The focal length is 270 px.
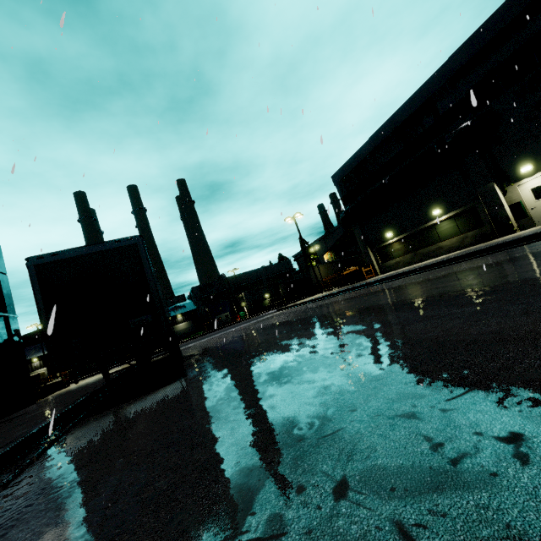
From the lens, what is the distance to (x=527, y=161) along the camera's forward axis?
14258 millimetres

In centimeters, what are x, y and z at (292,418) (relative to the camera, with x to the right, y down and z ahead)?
(20, 134, 246)

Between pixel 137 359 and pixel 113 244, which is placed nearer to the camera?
pixel 113 244

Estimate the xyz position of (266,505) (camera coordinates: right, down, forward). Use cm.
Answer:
(-2, 129, 149)

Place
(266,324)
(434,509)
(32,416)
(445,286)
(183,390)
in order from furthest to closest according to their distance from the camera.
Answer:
(266,324), (32,416), (445,286), (183,390), (434,509)

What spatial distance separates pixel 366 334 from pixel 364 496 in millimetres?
3591

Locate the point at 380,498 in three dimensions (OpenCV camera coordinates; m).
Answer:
(0.52, 1.07, 1.28)

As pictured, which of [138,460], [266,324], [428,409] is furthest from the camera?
[266,324]

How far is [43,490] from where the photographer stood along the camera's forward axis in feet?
9.25

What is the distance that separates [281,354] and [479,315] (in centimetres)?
344

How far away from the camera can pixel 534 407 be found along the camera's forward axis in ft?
4.97

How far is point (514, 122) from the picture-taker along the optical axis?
1433cm

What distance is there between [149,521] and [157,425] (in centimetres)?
218

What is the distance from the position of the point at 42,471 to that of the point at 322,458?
12.9 ft

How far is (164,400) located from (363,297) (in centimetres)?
930

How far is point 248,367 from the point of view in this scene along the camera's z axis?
17.9ft

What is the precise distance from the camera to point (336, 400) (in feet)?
8.22

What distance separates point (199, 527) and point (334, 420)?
113cm

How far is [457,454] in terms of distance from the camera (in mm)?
1374

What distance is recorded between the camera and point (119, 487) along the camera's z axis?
7.55 ft

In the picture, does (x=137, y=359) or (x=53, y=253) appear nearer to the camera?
(x=53, y=253)

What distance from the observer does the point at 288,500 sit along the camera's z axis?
1.47 m

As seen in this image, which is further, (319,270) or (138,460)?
(319,270)
